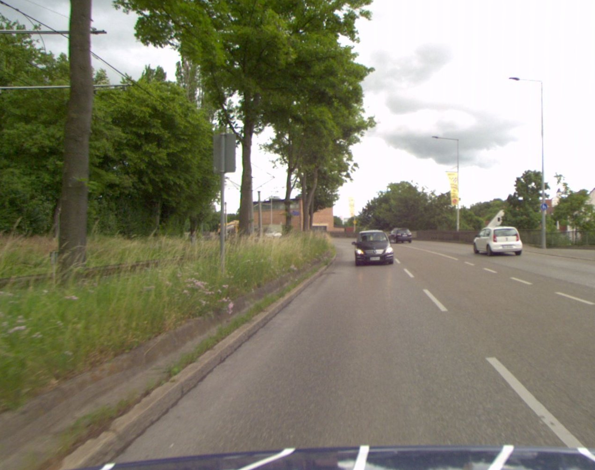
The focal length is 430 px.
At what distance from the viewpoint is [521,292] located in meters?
9.86

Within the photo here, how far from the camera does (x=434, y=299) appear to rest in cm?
983

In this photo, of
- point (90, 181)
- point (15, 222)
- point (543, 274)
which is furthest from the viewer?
point (90, 181)

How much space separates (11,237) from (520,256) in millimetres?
25351

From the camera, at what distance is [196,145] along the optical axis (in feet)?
129

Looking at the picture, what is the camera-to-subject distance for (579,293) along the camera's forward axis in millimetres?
9140

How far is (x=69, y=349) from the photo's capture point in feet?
14.3

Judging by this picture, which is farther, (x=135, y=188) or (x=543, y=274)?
(x=135, y=188)

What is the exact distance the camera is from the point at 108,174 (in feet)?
98.5

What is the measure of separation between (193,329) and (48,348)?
2130 millimetres

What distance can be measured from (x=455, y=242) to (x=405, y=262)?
720 inches

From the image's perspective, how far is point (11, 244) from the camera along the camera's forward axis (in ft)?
76.1

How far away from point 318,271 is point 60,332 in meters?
11.7

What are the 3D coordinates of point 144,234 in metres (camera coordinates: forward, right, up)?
(37.61, -12.07, 0.02)

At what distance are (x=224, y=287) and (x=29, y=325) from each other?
3462 millimetres

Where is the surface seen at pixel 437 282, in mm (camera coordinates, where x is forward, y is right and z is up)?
(12619, 4427, -1475)

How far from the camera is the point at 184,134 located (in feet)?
124

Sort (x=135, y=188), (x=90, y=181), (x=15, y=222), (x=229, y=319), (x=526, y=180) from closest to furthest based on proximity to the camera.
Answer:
(x=229, y=319)
(x=15, y=222)
(x=90, y=181)
(x=135, y=188)
(x=526, y=180)

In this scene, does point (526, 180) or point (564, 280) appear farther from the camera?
point (526, 180)

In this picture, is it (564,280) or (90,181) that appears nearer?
(564,280)

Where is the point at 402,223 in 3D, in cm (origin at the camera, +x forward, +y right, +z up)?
(6426, 1673, 180)

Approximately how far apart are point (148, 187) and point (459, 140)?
28812 millimetres

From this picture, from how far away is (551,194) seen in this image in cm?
3915
